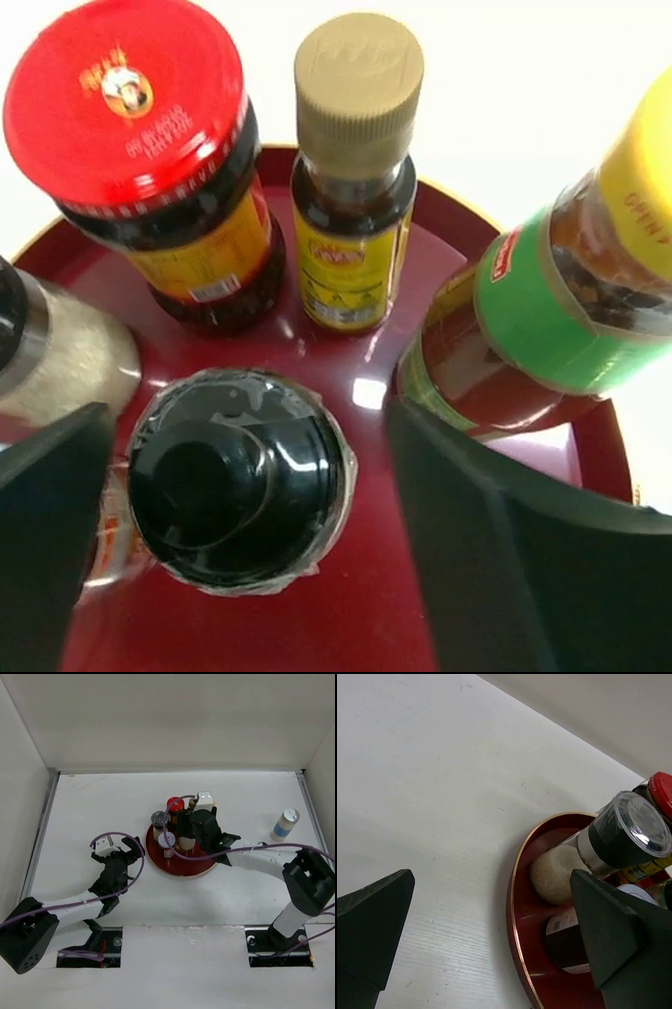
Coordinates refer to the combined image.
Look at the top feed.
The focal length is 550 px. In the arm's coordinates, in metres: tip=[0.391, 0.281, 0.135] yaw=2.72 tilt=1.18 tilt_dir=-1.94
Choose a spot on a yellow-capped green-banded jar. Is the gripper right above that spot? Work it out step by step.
Yellow-capped green-banded jar: at (601, 280)
Where the gripper would land: (248, 412)
Gap right in the picture ≈ 0.066 m
Gap up in the picture ≈ 0.008 m
Picture right, in the arm's axes = (cos(yaw), sin(yaw)) = (cos(2.72), sin(2.72)) = (-0.912, 0.409)
Picture up, in the arm's axes = (-sin(yaw), cos(yaw)) = (-0.409, -0.912)
Move = gap right × picture right + gap up × picture up = 0.066 × (-0.912, 0.409) + 0.008 × (-0.409, -0.912) = (-0.063, 0.020) m
New position = tip + move = (0.391, 0.281) + (-0.063, 0.020) = (0.328, 0.301) m
Length of the move = √((-0.063)² + 0.020²) = 0.066 m
Lined up (within 0.02 m)? 0.066 ≥ 0.02, so no
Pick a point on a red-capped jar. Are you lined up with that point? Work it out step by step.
Red-capped jar: at (126, 87)
Where the gripper would land: (248, 412)
Gap right in the picture ≈ -0.025 m
Gap up in the picture ≈ 0.080 m
Picture right, in the arm's axes = (cos(yaw), sin(yaw)) = (cos(2.72), sin(2.72)) = (-0.912, 0.409)
Picture up, in the arm's axes = (-sin(yaw), cos(yaw)) = (-0.409, -0.912)
Move = gap right × picture right + gap up × picture up = -0.025 × (-0.912, 0.409) + 0.080 × (-0.409, -0.912) = (-0.010, -0.083) m
New position = tip + move = (0.391, 0.281) + (-0.010, -0.083) = (0.381, 0.198) m
Length of the move = √((-0.010)² + (-0.083)²) = 0.084 m
Lined up (within 0.02 m)? 0.084 ≥ 0.02, so no
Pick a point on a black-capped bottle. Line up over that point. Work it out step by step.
Black-capped bottle: at (237, 476)
Where the gripper would land: (248, 412)
Gap right in the picture ≈ 0.004 m
Gap up in the picture ≈ -0.019 m
Picture right, in the arm's axes = (cos(yaw), sin(yaw)) = (cos(2.72), sin(2.72)) = (-0.912, 0.409)
Picture up, in the arm's axes = (-sin(yaw), cos(yaw)) = (-0.409, -0.912)
Move = gap right × picture right + gap up × picture up = 0.004 × (-0.912, 0.409) + (-0.019) × (-0.409, -0.912) = (0.004, 0.019) m
New position = tip + move = (0.391, 0.281) + (0.004, 0.019) = (0.395, 0.300) m
Length of the move = √(0.004² + 0.019²) = 0.019 m
Lined up before moving (within 0.02 m)? 0.019 < 0.02, so yes
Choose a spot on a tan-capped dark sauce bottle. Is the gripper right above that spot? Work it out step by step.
Tan-capped dark sauce bottle: at (357, 84)
Where the gripper would land: (248, 412)
Gap right in the picture ≈ 0.032 m
Gap up in the picture ≈ 0.060 m
Picture right, in the arm's axes = (cos(yaw), sin(yaw)) = (cos(2.72), sin(2.72)) = (-0.912, 0.409)
Picture up, in the arm's axes = (-sin(yaw), cos(yaw)) = (-0.409, -0.912)
Move = gap right × picture right + gap up × picture up = 0.032 × (-0.912, 0.409) + 0.060 × (-0.409, -0.912) = (-0.054, -0.042) m
New position = tip + move = (0.391, 0.281) + (-0.054, -0.042) = (0.337, 0.239) m
Length of the move = √((-0.054)² + (-0.042)²) = 0.068 m
Lined up (within 0.02 m)? 0.068 ≥ 0.02, so no
